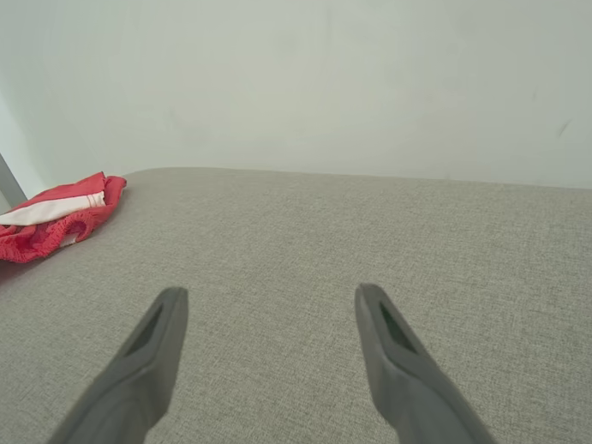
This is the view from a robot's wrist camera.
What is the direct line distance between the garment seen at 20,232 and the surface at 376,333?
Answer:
around 419 millimeters
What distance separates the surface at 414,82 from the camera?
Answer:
around 533 millimeters
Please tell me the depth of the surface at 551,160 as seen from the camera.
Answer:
around 489 millimeters
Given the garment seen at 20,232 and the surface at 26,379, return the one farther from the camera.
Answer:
the garment seen at 20,232
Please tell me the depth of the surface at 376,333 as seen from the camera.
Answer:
around 90 millimeters
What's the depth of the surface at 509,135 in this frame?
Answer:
around 502 millimeters
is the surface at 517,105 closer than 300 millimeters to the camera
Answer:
no
